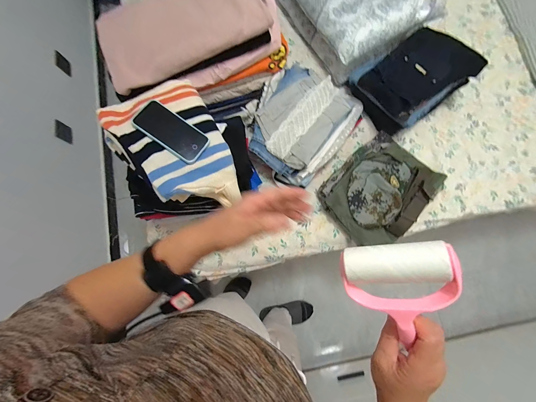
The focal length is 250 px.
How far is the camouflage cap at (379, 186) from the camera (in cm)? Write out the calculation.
Opposite edges: (379, 153), (379, 227)
Physical size ≈ 24.6 cm
Size in pixels = 227 - 153 = 74 px
Distance = focal length × physical size / size in pixels = 250 × 24.6 / 74 = 83.1 cm
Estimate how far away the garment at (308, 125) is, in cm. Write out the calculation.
Opposite edges: (330, 78), (274, 157)
Physical size ≈ 32.5 cm
Size in pixels = √((330 - 274)² + (157 - 78)²) = 97 px
Distance = focal length × physical size / size in pixels = 250 × 32.5 / 97 = 83.8 cm
